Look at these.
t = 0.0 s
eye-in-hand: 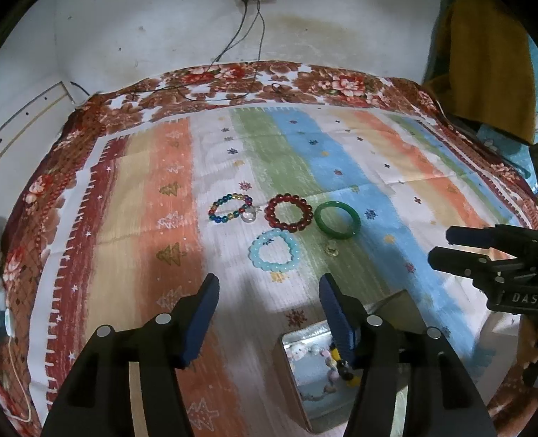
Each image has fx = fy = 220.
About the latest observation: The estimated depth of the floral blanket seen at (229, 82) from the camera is 0.745 m.
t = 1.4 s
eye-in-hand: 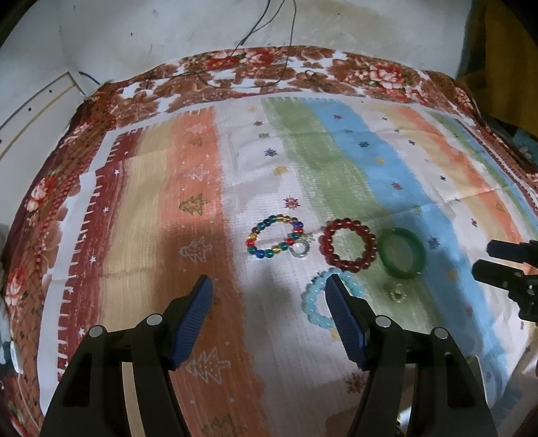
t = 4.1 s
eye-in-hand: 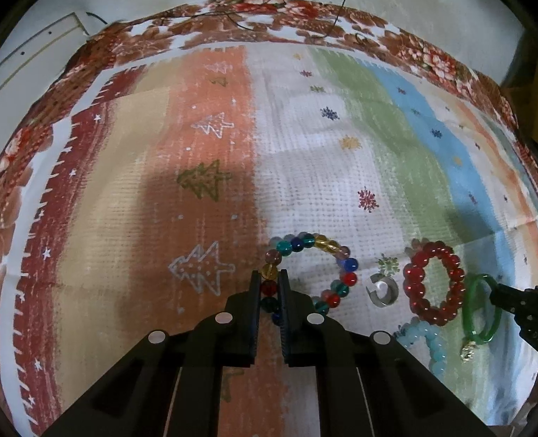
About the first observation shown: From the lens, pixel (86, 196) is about 0.334 m away.
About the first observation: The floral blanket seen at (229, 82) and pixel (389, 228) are 0.801 m apart.
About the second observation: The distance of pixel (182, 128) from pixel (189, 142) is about 0.076 m.
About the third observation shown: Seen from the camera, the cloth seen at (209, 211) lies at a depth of 0.148 m.
